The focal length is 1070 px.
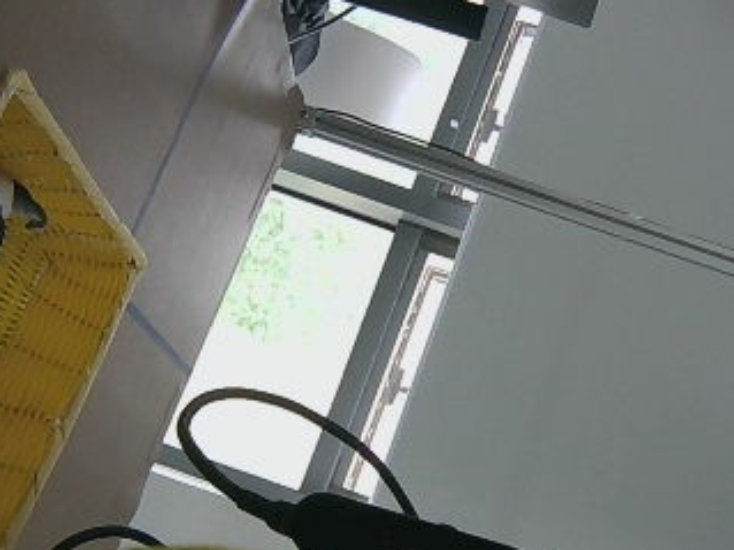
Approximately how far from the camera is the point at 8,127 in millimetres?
669

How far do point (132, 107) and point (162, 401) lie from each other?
0.48 m

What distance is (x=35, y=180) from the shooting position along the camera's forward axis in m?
0.73

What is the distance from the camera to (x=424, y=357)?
261.4 centimetres

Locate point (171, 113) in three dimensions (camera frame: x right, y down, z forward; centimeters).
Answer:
(-18.4, -15.1, 104.2)

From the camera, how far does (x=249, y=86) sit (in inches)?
49.03

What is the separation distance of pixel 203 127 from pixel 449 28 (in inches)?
11.70

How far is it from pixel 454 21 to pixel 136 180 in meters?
0.41

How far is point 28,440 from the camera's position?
828mm

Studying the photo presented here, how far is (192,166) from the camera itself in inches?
45.19

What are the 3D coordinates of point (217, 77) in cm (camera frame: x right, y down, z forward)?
(-15.3, -20.3, 113.3)

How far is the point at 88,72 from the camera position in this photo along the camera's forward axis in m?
0.85

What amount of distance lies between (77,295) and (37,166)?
168 millimetres

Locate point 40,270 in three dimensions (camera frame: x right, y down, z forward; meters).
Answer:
(-0.252, -0.003, 0.851)

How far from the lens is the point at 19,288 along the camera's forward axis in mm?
832

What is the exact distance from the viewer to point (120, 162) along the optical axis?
965 mm
